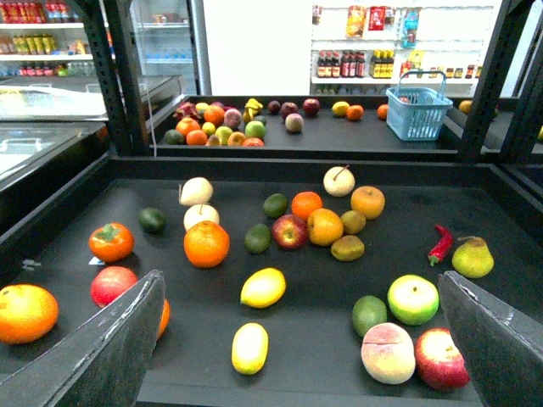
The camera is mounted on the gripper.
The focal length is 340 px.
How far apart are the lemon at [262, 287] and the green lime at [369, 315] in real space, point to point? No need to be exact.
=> 19 cm
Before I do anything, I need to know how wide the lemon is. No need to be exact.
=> 6 cm
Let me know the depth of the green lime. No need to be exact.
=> 56 cm
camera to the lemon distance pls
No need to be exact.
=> 61 cm
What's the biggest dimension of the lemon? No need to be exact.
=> 9 cm
